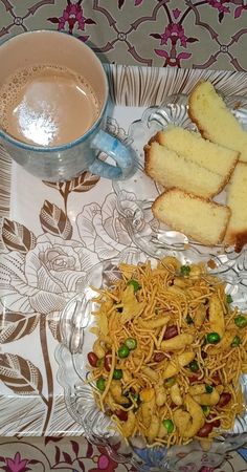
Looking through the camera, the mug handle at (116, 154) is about 781 millimeters away.
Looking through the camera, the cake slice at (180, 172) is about 853 millimeters away.
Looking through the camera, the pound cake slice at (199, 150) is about 863 millimeters away.
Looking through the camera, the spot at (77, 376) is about 830 millimeters away.
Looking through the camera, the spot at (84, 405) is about 826 millimeters away.
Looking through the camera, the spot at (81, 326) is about 840 millimeters away.
